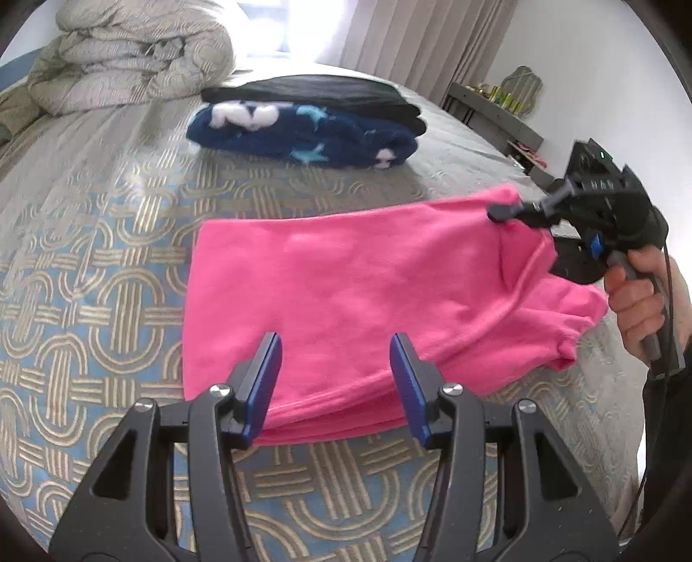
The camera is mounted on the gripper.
<question>Is point (134, 128) less than 60 cm out from the lens?</question>
<answer>Yes.</answer>
<question>I need to know which of point (336, 148) and point (120, 324) is farther from the camera.</question>
<answer>Point (336, 148).</answer>
<question>what depth is point (184, 299) at</question>
<answer>About 16.8 cm.</answer>
<question>Nearer to camera: point (350, 463), or point (145, 288)?</question>
<answer>Point (350, 463).</answer>
<question>Could you estimate how far point (393, 161) is from the camera?</question>
<answer>About 35.5 cm.</answer>
<question>Can you measure point (393, 161) to point (120, 324)?</question>
<answer>About 37.6 cm.</answer>
